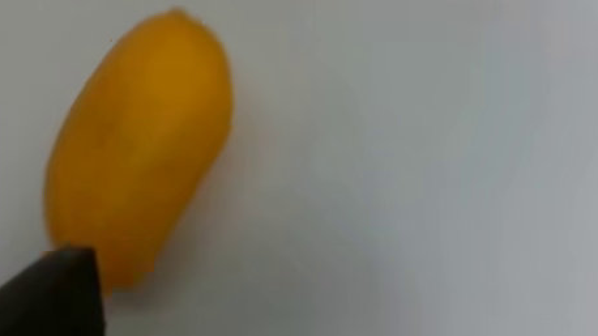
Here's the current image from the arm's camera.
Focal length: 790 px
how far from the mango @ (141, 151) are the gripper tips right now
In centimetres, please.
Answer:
18.5 cm
